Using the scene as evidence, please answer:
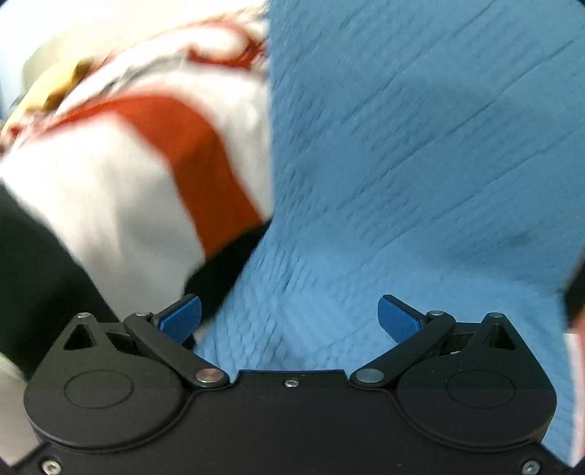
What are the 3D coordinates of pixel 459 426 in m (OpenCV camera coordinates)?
(0.035, 0.040, 0.037)

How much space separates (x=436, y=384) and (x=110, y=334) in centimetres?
9.8

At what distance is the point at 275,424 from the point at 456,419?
0.125 ft

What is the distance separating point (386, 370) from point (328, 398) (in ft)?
0.060

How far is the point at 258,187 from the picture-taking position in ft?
1.002

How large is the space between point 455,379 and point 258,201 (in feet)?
0.904

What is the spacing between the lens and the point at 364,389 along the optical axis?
0.053 meters

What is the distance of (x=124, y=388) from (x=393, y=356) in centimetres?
6.9

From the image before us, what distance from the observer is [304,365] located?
17.8cm

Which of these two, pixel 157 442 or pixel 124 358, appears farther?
pixel 124 358

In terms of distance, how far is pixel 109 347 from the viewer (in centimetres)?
6.1

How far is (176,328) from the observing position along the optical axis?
0.326 ft

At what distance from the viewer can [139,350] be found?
0.075m

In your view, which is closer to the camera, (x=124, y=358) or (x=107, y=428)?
(x=107, y=428)

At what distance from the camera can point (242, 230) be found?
28.5 centimetres

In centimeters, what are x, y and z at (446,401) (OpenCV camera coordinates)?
(3.5, 3.8, 4.5)

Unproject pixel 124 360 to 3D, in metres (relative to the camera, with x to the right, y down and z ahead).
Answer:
(-0.043, 0.034, 0.056)

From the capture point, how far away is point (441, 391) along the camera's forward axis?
1.91 inches

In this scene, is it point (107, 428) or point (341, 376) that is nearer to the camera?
point (107, 428)

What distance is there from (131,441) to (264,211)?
0.940 feet

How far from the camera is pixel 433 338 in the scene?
0.071 meters
